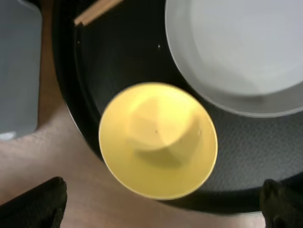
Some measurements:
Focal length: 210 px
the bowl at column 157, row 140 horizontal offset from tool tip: Left by 0.7 cm
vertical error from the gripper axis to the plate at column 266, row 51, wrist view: Up by 4.3 cm
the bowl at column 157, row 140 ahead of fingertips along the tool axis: 14.3 cm
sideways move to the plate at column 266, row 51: Right by 10.5 cm
